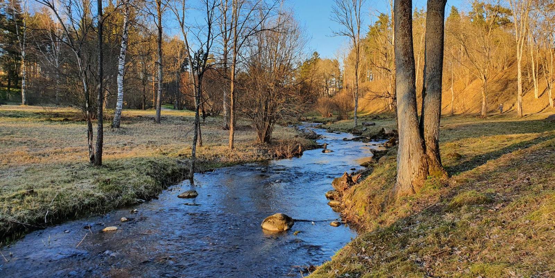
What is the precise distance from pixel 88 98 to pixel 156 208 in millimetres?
4043

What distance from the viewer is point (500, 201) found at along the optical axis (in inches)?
175

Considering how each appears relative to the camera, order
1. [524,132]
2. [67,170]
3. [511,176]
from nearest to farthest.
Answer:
[511,176], [67,170], [524,132]

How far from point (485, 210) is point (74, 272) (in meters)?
6.33

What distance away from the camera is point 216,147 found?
14406 mm

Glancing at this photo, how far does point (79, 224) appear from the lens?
20.8 feet

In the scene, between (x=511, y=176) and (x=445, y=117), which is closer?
(x=511, y=176)

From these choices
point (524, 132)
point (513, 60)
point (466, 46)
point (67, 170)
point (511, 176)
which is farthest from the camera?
point (513, 60)

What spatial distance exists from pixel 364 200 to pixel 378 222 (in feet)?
4.72

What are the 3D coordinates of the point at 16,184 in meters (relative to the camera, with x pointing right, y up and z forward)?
(-6.38, -1.11, 7.16)

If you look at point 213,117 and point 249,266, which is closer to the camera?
point 249,266

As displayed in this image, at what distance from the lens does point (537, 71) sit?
2752 centimetres

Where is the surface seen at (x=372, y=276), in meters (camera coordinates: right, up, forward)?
(1.15, -1.66, 3.56)

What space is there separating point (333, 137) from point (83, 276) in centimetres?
1895

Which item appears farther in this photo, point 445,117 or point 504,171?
point 445,117

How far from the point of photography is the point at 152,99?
159 feet

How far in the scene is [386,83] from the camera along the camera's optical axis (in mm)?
45906

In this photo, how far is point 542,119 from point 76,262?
2603 cm

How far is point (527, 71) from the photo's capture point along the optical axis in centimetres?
2997

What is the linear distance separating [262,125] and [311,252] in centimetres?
1107

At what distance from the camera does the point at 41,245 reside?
17.7ft

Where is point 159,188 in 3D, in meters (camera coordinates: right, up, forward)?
(-3.63, -1.50, 8.96)

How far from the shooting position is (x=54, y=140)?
13.1 meters
